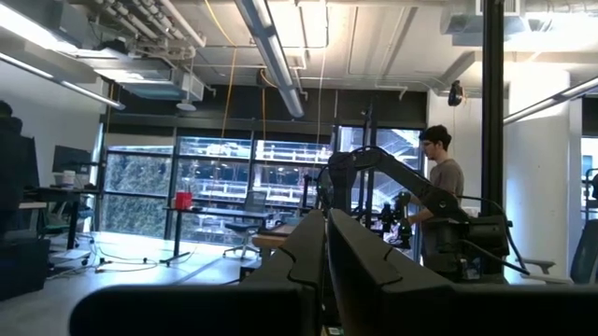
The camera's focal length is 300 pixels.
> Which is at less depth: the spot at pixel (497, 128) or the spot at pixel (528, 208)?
The spot at pixel (497, 128)
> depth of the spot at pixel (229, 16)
3.40 m
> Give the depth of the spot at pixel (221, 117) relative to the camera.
5.07 m
